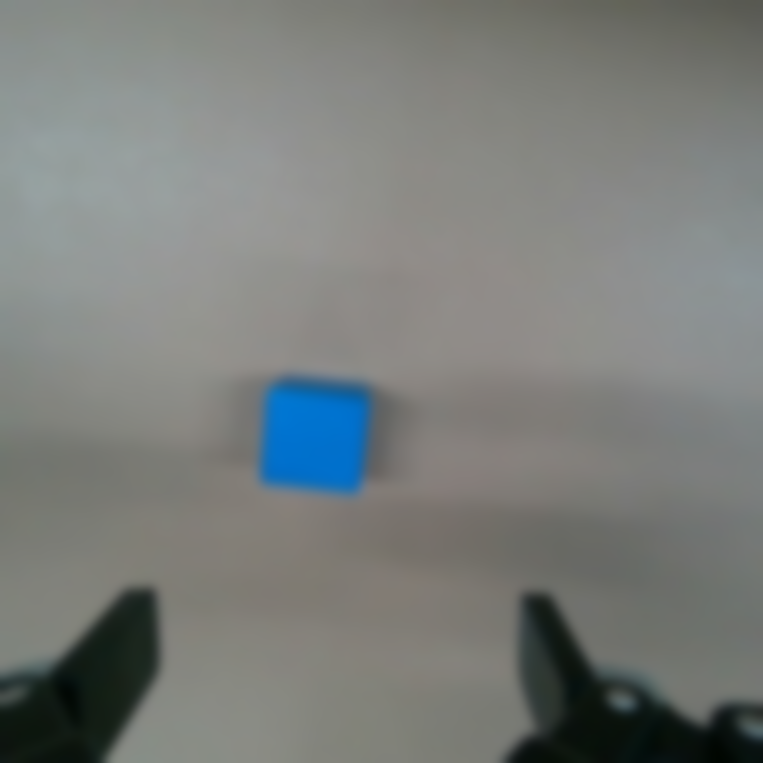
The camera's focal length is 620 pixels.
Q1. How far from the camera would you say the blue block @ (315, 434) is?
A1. Approximately 30.5 centimetres.

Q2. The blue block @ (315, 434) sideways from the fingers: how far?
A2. Left: 2.2 centimetres.

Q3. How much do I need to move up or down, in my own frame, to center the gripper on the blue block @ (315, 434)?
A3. Up: 1.8 centimetres.

